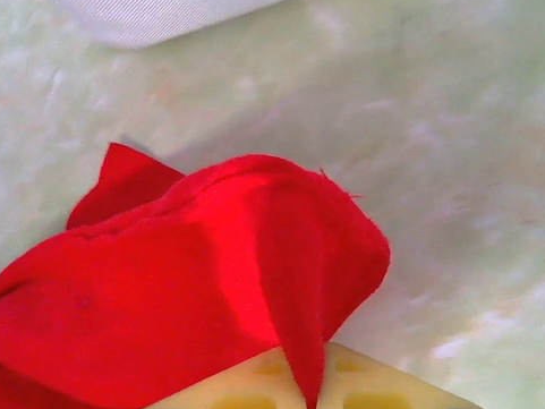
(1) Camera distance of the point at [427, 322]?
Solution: 7.6 inches
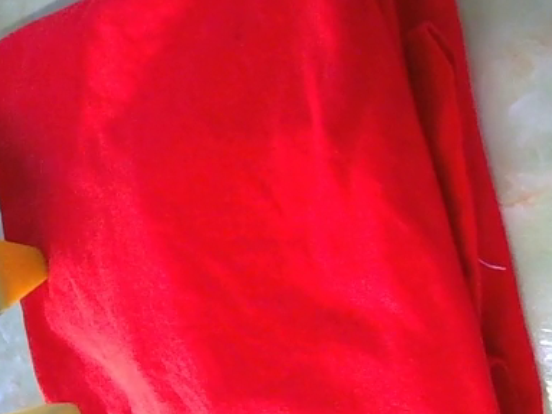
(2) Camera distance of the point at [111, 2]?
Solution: 8.7 inches
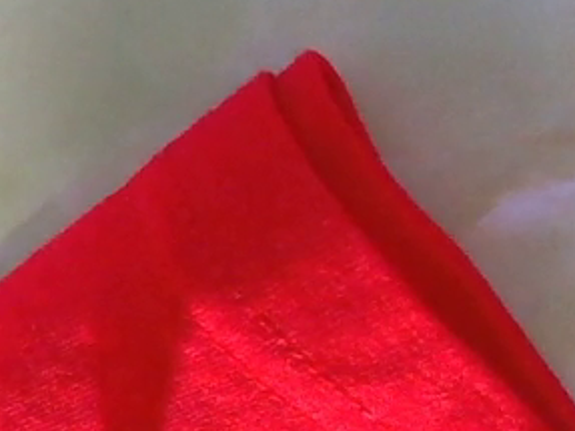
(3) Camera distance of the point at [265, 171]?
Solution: 3.4 inches
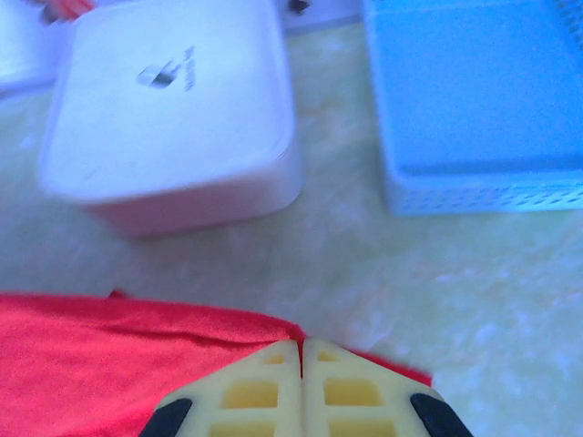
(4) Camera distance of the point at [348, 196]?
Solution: 14.5 inches
